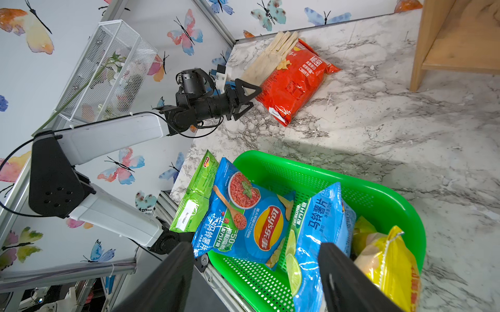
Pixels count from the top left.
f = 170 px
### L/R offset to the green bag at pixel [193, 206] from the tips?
0.118 meters left.

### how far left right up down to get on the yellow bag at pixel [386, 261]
0.123 meters right, then 0.065 meters down.

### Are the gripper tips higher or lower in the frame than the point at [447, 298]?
Higher.

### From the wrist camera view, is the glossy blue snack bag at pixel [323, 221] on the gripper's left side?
No.

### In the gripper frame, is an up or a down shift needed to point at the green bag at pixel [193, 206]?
Down.

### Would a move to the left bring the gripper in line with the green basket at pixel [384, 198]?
No.

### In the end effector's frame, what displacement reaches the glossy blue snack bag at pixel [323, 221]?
0.088 meters right, then 0.077 meters down, then 0.096 meters forward.

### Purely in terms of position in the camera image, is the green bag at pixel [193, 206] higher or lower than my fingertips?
Higher.

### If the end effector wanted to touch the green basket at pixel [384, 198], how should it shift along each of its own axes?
0.201 meters right, then 0.087 meters down, then 0.149 meters forward.

